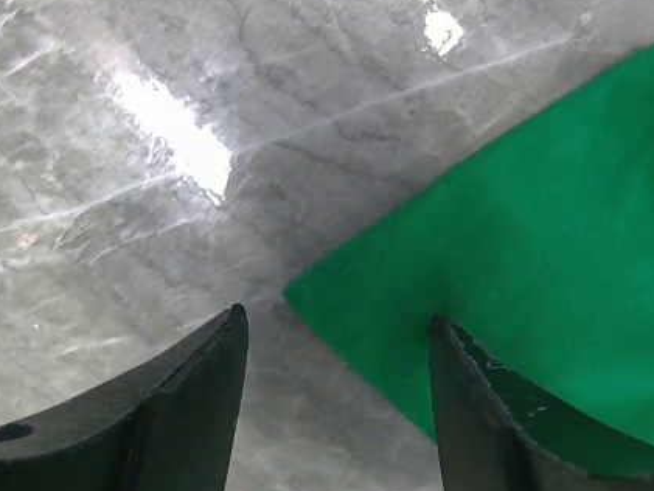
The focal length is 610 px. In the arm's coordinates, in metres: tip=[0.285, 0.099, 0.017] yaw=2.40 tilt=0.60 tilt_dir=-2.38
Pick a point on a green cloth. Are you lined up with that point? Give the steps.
Green cloth: at (648, 249)
Going straight down, the gripper lands at: (337, 314)
Error right in the picture ~ 0.077 m
Error up in the picture ~ 0.019 m
Picture right, in the arm's axes = (cos(yaw), sin(yaw)) = (cos(2.40), sin(2.40)) = (-0.737, 0.675)
Picture up, in the arm's axes = (-sin(yaw), cos(yaw)) = (-0.675, -0.737)
Move = error right * picture right + error up * picture up = 0.077 * (-0.737, 0.675) + 0.019 * (-0.675, -0.737) = (-0.070, 0.038) m
New position = tip + move = (0.285, 0.099) + (-0.070, 0.038) = (0.215, 0.137) m
Distance to move = sqrt((-0.070)**2 + 0.038**2) = 0.080 m
Lined up (within 0.02 m)? 0.080 >= 0.02, so no
